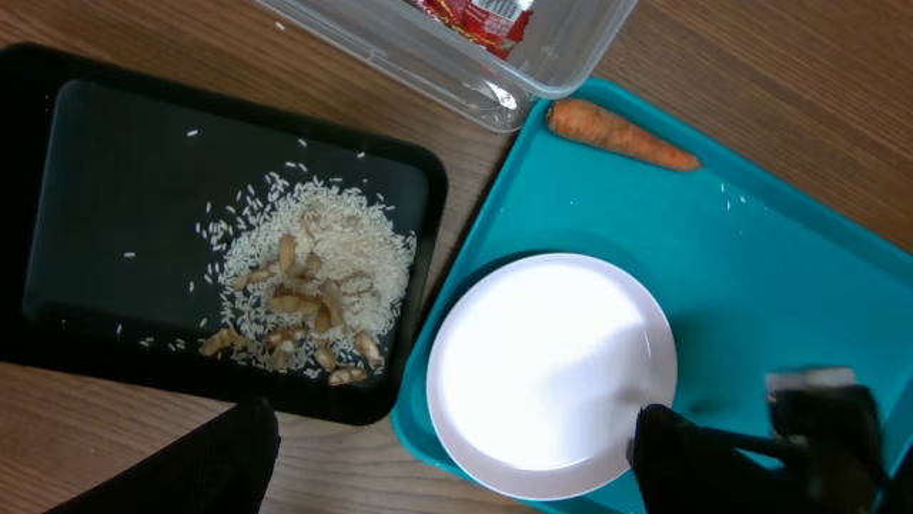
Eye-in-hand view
How is the carrot positioned relative to the gripper's fingertips? Answer with x, y, z in inches, where the camera axes are x forward, y right, z up.
Answer: [8.4, 3.3, 4.9]
